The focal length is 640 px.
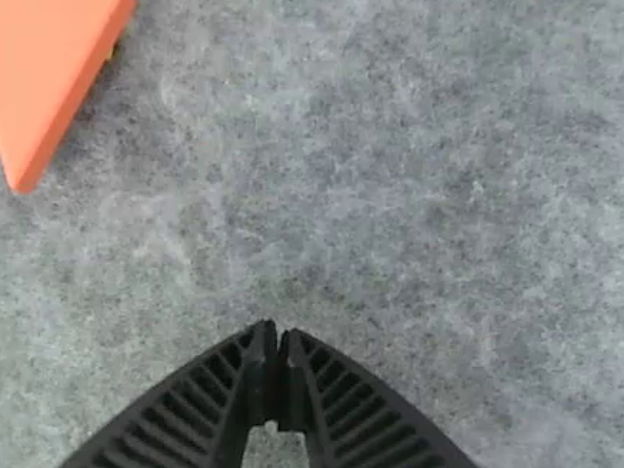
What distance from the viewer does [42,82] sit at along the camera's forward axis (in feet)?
0.43

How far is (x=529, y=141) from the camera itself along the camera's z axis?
0.477 feet

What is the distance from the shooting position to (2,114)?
0.432ft

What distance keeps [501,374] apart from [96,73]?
0.353ft

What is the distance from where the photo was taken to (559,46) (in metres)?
0.15

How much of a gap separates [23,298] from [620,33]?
147 millimetres

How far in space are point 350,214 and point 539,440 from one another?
63 mm

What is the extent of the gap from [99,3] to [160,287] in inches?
2.37

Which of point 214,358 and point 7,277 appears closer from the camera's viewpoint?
point 214,358

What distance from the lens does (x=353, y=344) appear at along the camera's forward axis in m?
0.14

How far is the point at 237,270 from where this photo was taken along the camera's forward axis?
0.14 metres

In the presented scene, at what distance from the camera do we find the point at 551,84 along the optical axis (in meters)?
0.15

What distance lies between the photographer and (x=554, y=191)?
144 mm

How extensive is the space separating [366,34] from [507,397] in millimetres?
87

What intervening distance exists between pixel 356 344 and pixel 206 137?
57 mm

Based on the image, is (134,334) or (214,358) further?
(134,334)

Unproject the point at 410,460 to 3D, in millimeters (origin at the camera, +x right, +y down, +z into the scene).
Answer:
(14, 32, 91)

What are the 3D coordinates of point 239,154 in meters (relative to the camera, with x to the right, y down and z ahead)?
(-0.016, -0.018, 0.145)

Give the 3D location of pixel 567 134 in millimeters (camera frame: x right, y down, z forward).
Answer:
(58, -23, 146)

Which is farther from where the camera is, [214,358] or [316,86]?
[316,86]

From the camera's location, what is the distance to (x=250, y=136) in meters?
0.14
